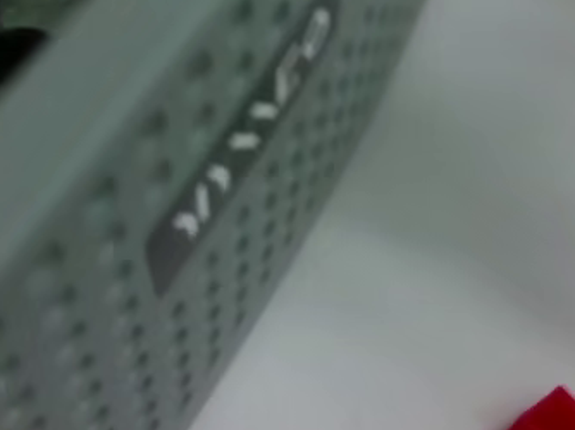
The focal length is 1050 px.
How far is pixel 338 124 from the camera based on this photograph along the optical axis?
0.219m

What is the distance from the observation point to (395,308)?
25.6cm

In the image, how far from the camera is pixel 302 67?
0.551ft

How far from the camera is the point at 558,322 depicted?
0.258 meters

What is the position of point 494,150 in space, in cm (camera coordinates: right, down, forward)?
(5.4, -1.7, 28.1)

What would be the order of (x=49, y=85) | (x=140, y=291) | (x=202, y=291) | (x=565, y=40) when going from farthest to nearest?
(x=565, y=40) → (x=202, y=291) → (x=140, y=291) → (x=49, y=85)

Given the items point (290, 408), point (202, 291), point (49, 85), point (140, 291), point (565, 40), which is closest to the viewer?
point (49, 85)

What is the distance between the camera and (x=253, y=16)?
13.5cm

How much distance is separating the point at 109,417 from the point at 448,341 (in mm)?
112

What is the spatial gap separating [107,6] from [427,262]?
0.177 metres

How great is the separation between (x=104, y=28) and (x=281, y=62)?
0.206ft

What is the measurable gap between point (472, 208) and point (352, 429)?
2.63 inches

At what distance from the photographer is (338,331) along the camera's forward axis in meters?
0.252

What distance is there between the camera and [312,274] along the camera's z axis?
258 millimetres

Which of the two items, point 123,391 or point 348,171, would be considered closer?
point 123,391

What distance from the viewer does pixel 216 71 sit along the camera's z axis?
0.131 meters

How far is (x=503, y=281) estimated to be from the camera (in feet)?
0.859

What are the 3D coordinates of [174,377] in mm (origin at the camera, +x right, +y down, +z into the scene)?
(-20, 29, 186)

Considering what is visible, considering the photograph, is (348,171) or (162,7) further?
(348,171)

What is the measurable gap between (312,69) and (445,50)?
5.12 inches

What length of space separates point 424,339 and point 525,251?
36 millimetres

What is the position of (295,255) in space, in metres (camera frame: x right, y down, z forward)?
(0.002, 0.010, 0.249)

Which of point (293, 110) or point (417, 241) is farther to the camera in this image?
point (417, 241)
